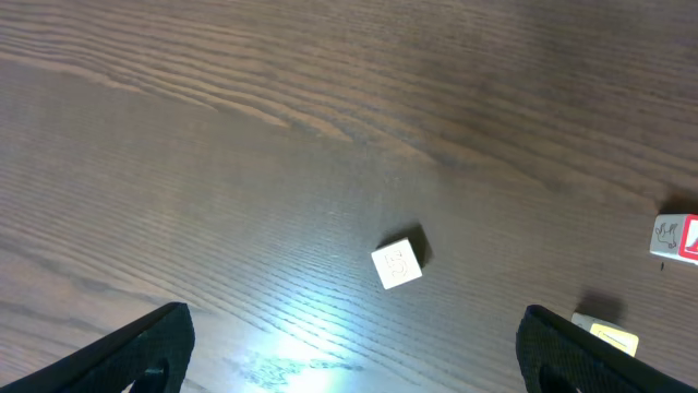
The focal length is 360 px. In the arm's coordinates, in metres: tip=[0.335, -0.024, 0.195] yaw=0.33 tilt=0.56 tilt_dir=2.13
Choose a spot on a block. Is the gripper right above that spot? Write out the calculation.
Block: at (396, 262)
Spot straight below the gripper: (383, 262)
Error right in the image: about 0.009 m
Error up in the image: about 0.000 m
Image right, in the arm's axes = (cos(yaw), sin(yaw)) = (cos(0.33), sin(0.33)) = (0.946, 0.324)
Image up, in the arm's axes = (-sin(yaw), cos(yaw)) = (-0.324, 0.946)
Move = error right * image right + error up * image up = 0.009 * (0.946, 0.324) + 0.000 * (-0.324, 0.946) = (0.009, 0.003) m
Target = tip + move = (0.335, -0.024) + (0.009, 0.003) = (0.344, -0.021) m
Length of the move = sqrt(0.009^2 + 0.003^2) = 0.009 m
Lined up (within 0.02 m)? 0.009 < 0.02, so yes
